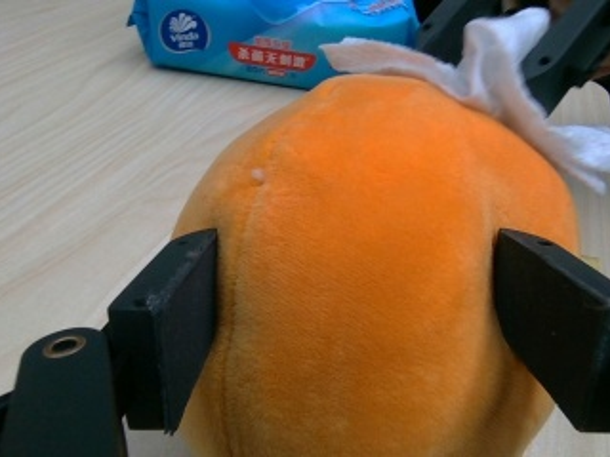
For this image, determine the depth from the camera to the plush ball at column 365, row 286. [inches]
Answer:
3.0 inches.
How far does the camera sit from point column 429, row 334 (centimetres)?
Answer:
7.5 centimetres.
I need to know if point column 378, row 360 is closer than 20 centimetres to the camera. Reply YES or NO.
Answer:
YES.
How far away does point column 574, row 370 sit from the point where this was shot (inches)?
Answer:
2.6 inches.
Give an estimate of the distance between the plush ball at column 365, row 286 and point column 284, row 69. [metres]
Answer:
0.251 metres.
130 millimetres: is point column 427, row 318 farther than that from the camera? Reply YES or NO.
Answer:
NO.
